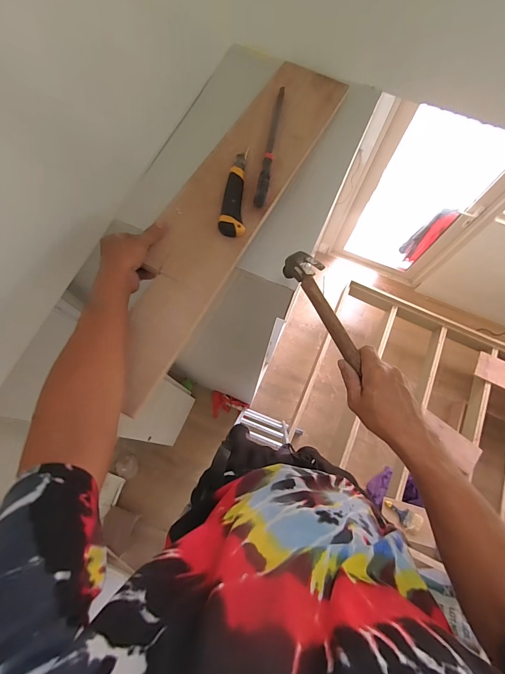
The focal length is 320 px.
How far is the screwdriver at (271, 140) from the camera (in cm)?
57.1
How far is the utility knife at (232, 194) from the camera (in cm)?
53.5
